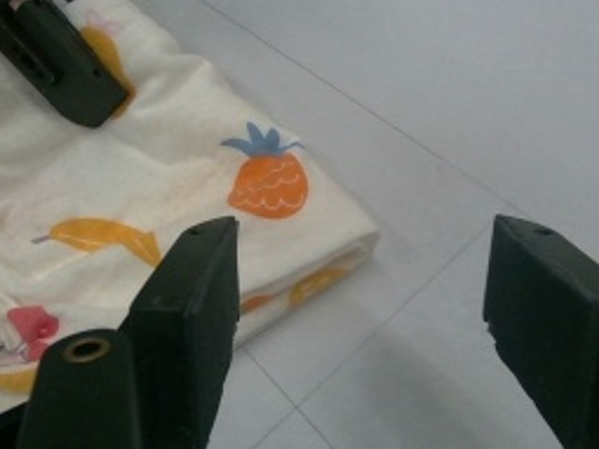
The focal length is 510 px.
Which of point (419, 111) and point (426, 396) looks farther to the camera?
point (419, 111)

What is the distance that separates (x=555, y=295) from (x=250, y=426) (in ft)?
0.29

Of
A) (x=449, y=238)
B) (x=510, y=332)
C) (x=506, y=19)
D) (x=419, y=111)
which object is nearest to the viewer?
(x=510, y=332)

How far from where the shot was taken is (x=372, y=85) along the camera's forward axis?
20.4 centimetres

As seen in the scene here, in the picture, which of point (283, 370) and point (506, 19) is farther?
point (506, 19)

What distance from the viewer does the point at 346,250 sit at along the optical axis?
0.15 metres

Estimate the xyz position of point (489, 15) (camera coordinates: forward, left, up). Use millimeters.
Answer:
(221, -84, 92)

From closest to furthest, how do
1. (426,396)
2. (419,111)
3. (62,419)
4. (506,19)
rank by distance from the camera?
(62,419), (426,396), (419,111), (506,19)

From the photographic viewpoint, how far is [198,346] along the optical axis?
70mm

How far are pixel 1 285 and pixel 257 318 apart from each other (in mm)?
77

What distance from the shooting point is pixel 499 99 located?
19.3cm

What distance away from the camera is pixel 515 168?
17.4 centimetres

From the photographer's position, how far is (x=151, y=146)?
7.06 inches

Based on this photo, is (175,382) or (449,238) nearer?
(175,382)

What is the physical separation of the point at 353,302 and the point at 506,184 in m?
0.07

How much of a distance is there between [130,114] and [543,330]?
0.504 ft

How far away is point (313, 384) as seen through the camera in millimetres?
141

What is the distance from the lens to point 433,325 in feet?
0.48

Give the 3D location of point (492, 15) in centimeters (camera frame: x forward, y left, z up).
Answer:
(22.1, -8.5, 9.2)

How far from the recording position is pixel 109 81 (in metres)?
0.18

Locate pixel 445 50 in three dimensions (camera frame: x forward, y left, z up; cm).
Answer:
(21.1, -6.1, 7.3)
